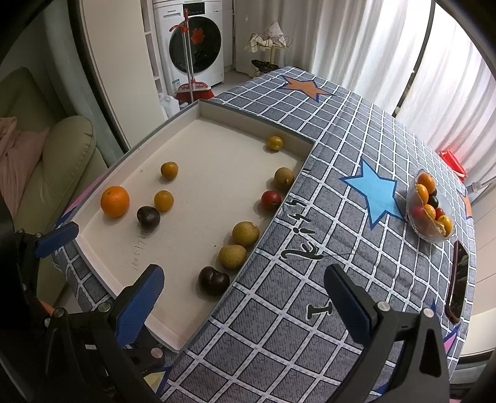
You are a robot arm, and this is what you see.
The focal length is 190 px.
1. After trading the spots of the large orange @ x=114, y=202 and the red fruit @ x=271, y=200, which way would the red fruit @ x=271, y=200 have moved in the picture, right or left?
Left
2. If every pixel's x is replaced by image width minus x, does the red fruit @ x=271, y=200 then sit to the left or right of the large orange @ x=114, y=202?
Left
